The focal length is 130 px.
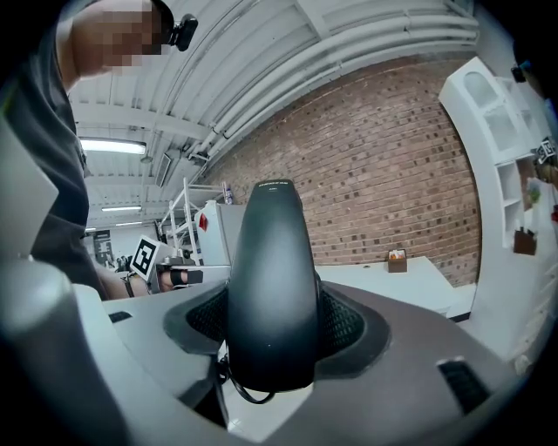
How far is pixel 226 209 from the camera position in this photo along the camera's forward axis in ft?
3.918

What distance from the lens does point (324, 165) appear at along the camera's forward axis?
3.700 ft

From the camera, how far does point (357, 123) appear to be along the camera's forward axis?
90.2 cm

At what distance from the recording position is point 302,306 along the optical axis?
0.079 metres

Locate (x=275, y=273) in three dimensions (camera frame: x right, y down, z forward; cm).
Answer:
(-0.1, 4.0, 9.2)

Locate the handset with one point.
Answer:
[273, 279]

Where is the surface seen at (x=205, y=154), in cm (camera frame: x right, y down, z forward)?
(-119.7, -106.9, 189.6)

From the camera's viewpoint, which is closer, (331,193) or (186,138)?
(331,193)

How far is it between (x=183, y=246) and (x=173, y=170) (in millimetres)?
1489

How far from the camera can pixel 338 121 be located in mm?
996

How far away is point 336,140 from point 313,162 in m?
0.299

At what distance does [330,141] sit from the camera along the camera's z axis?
1.071m

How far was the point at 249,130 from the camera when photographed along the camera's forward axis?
162.7 cm

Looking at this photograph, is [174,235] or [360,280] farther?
[174,235]

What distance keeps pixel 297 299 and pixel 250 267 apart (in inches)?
1.63

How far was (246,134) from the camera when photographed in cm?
168.5

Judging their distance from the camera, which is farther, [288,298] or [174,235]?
[174,235]

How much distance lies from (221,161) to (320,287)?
8.075 ft

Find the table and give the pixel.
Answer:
(411, 284)
